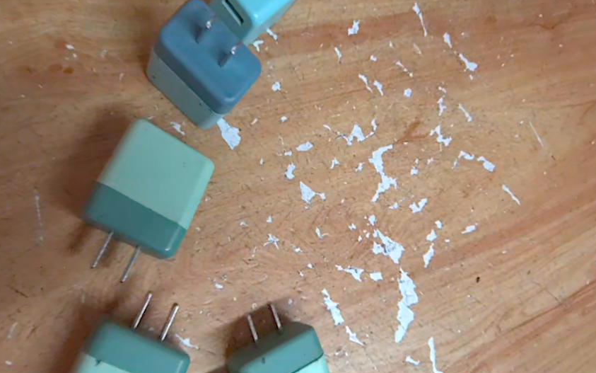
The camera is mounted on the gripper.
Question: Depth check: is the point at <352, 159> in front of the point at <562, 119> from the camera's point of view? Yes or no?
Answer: yes

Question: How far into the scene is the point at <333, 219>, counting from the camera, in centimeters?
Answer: 26.4cm

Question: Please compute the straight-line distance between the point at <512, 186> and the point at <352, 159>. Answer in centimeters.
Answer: 12.8cm

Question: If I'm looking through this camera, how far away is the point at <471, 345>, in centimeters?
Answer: 29.5cm

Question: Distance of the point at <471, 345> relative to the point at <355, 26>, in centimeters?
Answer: 19.7cm

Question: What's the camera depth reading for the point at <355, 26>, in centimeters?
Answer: 28.8cm

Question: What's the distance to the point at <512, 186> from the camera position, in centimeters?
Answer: 32.8cm

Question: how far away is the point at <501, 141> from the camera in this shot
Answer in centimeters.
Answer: 32.8cm

